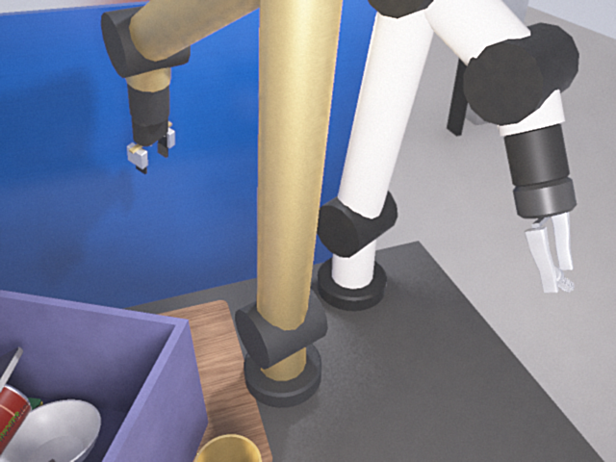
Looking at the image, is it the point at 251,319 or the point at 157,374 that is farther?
the point at 251,319

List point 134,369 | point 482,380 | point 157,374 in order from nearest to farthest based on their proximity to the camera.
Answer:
point 157,374 < point 134,369 < point 482,380

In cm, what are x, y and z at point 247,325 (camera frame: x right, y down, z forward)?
(-8.5, 13.3, 73.5)

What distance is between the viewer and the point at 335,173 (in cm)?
130.9

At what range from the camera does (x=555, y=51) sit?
0.613 m

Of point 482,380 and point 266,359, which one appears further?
point 482,380

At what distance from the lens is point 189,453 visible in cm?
70.6

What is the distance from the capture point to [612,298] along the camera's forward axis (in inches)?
84.67

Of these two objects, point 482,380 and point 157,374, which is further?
point 482,380

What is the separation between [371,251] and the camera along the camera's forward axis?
0.917 m

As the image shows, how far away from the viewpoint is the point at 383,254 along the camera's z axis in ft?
3.564

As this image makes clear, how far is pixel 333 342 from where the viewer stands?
0.898m

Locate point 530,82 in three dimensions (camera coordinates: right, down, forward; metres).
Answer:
(0.254, -0.170, 0.596)

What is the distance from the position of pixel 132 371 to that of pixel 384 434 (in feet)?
1.213

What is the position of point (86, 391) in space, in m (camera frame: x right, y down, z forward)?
(-0.327, 0.236, 0.770)

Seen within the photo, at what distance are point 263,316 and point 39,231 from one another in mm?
677

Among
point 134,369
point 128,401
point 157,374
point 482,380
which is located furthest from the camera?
point 482,380

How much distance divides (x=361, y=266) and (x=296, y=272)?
29.9 centimetres

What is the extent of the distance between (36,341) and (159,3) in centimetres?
47.6

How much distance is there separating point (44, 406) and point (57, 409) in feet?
0.056

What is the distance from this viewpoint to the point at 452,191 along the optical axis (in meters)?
2.800

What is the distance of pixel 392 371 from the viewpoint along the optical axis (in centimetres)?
85.0

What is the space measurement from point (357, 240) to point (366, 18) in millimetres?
531
